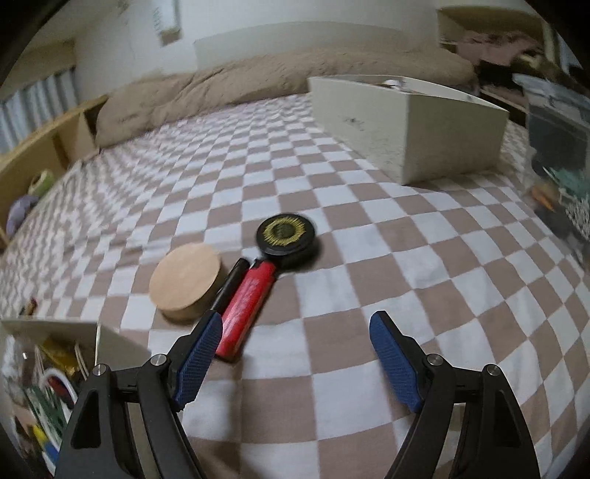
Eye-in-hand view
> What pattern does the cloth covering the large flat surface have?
Brown and white checks
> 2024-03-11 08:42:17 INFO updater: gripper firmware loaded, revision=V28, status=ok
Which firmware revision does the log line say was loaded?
V28
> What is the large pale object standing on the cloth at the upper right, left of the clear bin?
It is an open-topped white box.
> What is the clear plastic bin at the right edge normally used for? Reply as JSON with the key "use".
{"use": "storing items"}
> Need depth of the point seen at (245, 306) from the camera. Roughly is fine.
That's 14 cm.
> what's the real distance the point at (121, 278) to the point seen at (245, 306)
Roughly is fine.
I'd say 15 cm.
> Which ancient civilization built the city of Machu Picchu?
Machu Picchu was built by the Inca, in the 15th century.
